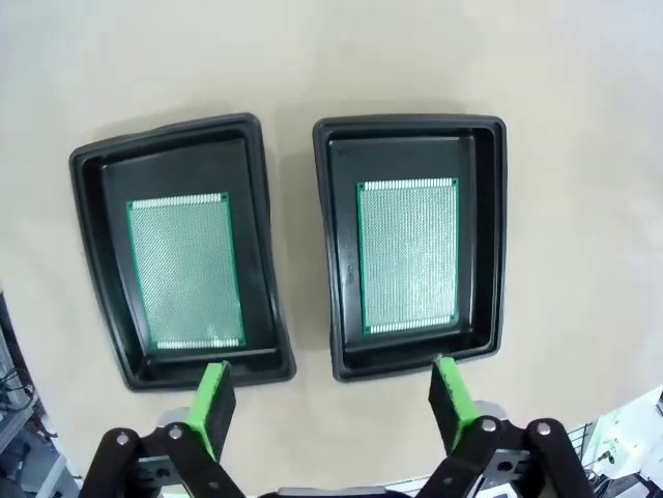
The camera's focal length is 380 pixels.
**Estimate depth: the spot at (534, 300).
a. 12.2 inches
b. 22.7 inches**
a. 12.2 inches

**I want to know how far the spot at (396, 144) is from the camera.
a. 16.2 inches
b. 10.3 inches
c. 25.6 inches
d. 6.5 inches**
b. 10.3 inches

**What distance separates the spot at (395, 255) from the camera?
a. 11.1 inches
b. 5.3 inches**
a. 11.1 inches

